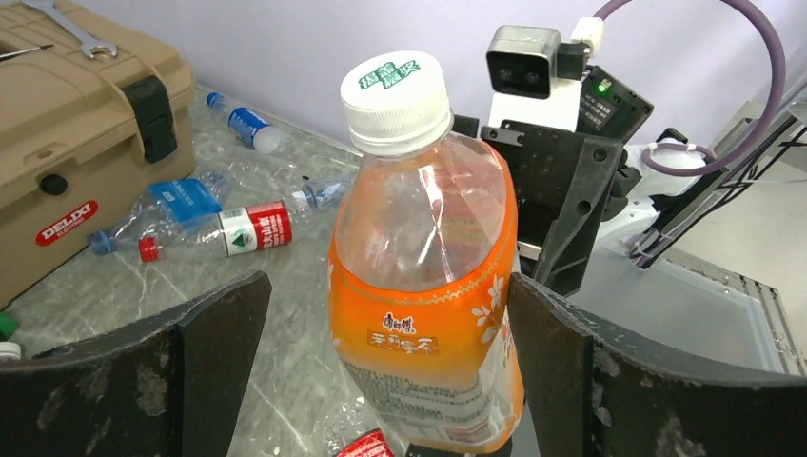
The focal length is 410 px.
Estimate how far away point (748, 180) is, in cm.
60.2
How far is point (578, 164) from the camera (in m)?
0.251
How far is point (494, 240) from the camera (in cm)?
13.1
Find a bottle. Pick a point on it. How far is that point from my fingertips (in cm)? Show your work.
Where the fingertips would meet: pixel (385, 279), depth ≈ 14.9 cm
Bottle: pixel (422, 254), depth ≈ 12.6 cm
Ahead = object depth - fingertip depth = 12.6 - 14.9 = -2.3 cm
Right of the fingertips ≈ 1.2 cm
Down from the fingertips ≈ -1.0 cm
Straight-line distance = √(ahead² + right² + down²) = √((-2.3)² + 1.2² + (-1.0)²) = 2.8 cm
